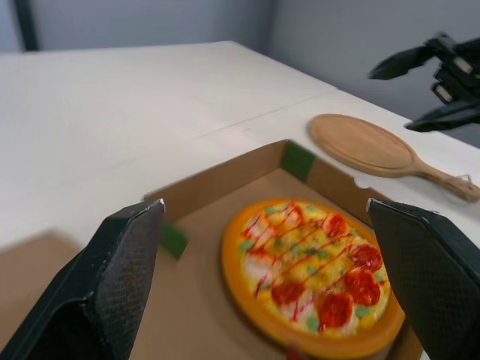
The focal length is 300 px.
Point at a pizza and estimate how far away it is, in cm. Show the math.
Location: (310, 269)
Edges: (253, 215), (372, 326)
Size in pixels = sqrt((372 - 253)**2 + (326 - 215)**2) = 163 px
Actual size ~ 13.4 cm
Distance = focal length * actual size / size in pixels = 300 * 13.4 / 163 = 24.7 cm
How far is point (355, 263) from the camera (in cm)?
25.6
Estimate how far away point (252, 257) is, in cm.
24.9
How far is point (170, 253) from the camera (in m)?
0.258
